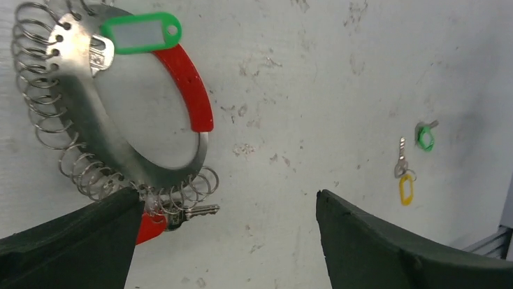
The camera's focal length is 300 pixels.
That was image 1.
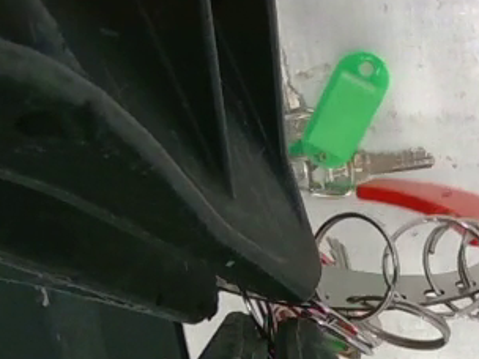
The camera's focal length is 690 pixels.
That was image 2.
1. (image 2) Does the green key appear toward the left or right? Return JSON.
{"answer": "right"}
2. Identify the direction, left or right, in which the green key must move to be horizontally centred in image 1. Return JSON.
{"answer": "right"}
